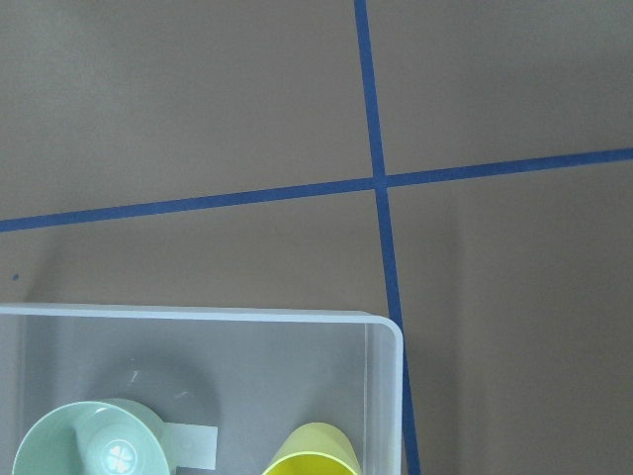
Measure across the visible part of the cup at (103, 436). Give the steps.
True size: about 14.0 cm
Edge pixels: (25, 436), (216, 436)
Size in pixels = 216 - 25 = 191 px
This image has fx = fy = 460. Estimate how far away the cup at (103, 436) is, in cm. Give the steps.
Depth = focal length * true size / size in pixels = 460 * 14.0 / 191 = 33.7 cm
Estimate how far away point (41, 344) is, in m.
0.381
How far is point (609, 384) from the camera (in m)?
0.351
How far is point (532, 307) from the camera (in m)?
0.357
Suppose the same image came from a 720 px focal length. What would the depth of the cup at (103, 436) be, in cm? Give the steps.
Depth = focal length * true size / size in pixels = 720 * 14.0 / 191 = 52.8 cm
